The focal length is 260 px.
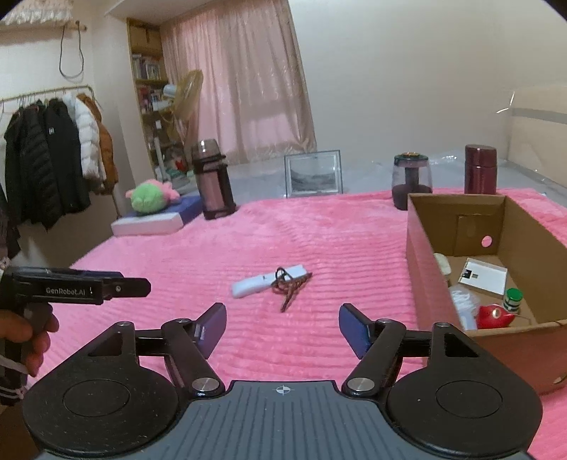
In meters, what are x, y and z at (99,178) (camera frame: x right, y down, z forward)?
(-1.034, -0.376, 1.200)

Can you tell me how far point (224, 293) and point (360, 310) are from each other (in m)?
0.256

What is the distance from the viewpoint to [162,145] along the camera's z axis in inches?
78.00

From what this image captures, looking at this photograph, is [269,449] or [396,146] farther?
[396,146]

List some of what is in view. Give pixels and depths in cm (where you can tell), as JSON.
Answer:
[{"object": "white card", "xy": [482, 276], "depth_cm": 36.8}, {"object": "green-capped bottle", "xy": [513, 299]}]

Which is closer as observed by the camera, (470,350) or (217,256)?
(470,350)

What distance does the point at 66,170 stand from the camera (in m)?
0.952

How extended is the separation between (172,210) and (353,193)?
2.214ft

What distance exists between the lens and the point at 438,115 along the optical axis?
117.2cm

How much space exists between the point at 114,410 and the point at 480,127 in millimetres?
1754

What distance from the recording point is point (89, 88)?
1268mm

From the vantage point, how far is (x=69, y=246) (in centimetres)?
128.8

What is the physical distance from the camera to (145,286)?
22.8 centimetres

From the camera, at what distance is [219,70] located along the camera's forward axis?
6.518ft

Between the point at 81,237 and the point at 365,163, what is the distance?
1.833 m

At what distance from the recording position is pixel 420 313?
0.306 meters

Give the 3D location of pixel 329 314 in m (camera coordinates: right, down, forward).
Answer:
(0.070, 0.105, 0.390)

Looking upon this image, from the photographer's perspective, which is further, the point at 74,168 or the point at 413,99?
the point at 413,99
